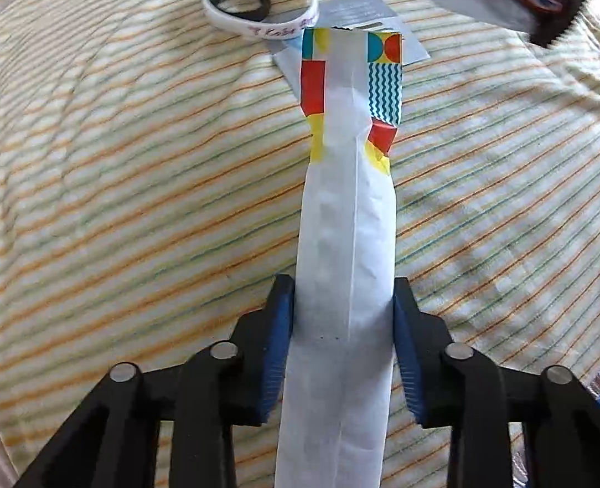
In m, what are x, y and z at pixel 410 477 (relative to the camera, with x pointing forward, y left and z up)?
(0.113, -0.041, -0.099)

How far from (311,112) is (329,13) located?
8.3 cm

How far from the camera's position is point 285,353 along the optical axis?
0.312 ft

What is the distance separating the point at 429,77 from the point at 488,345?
0.431 feet

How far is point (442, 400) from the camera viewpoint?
66mm

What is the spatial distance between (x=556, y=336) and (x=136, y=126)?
221mm

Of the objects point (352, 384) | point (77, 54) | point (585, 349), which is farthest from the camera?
point (77, 54)

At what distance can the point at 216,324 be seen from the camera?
12.5cm

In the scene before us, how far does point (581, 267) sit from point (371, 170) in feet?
0.41

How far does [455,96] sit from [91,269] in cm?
19.0

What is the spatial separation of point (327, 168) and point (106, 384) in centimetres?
9.3

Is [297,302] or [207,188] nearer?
[297,302]

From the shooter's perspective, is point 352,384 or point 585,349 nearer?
point 352,384

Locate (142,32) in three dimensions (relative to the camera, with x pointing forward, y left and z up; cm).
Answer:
(15.4, 9.5, 11.6)

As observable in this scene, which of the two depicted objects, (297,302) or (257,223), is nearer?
(297,302)

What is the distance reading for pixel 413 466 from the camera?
0.373 feet

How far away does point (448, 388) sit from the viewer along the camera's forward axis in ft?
0.23

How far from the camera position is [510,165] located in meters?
0.14

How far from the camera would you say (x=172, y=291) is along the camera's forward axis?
0.13 metres

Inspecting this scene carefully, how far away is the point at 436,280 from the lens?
0.421 feet

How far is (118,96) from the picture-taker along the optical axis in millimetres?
145

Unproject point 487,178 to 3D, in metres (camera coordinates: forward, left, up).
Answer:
(0.137, -0.085, 0.028)

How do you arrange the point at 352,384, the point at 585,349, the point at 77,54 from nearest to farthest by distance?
the point at 352,384
the point at 585,349
the point at 77,54
